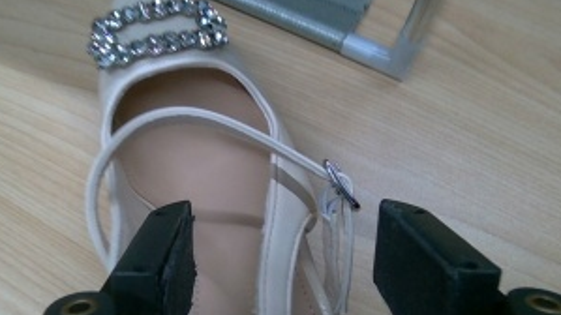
The 3D distance between the pale leather sandal near (197, 149) and the rhinestone buckle near (111, 53) comes to 0.05 metres.
The longest measurement of the rhinestone buckle near (111, 53) is around 0.05 metres.
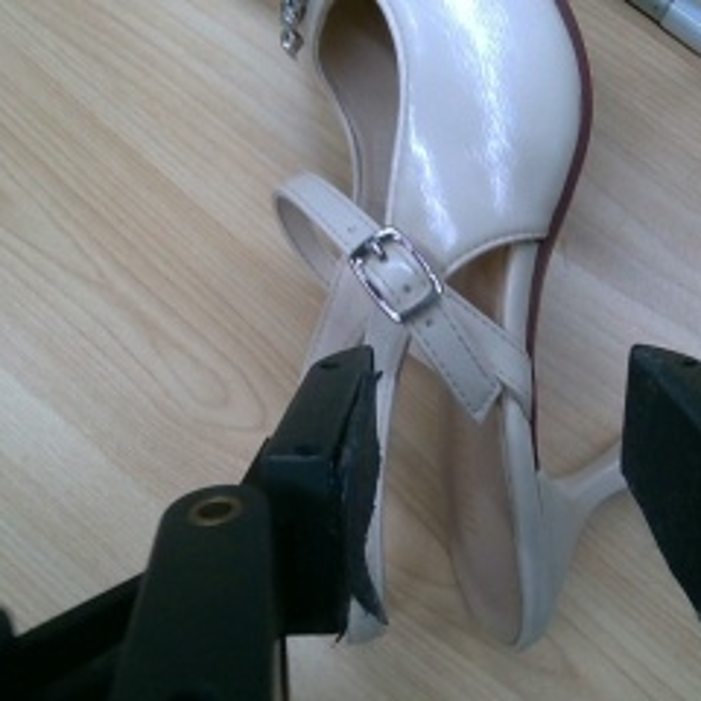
The 3D distance between the buckle near (387, 240) and the sandal near (457, 83) comes to 0.04 metres.
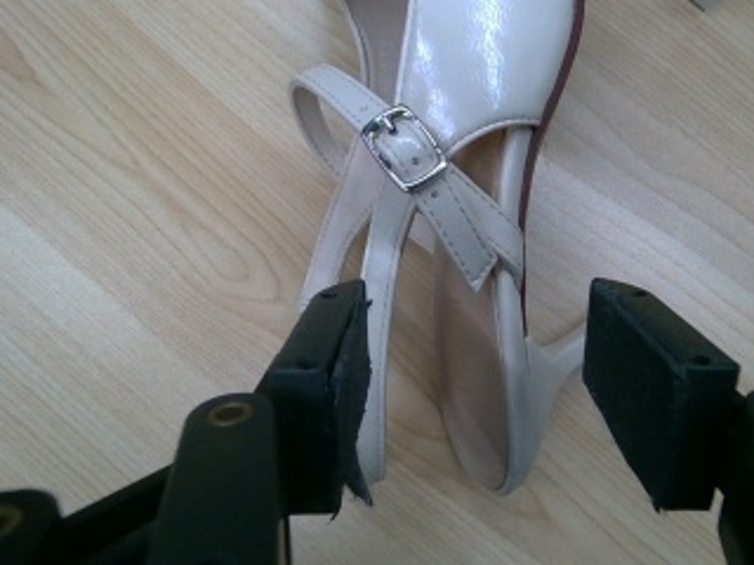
The 3D distance between the buckle near (415, 142) and the pale leather sandal near (465, 60) comes to 0.03 metres.
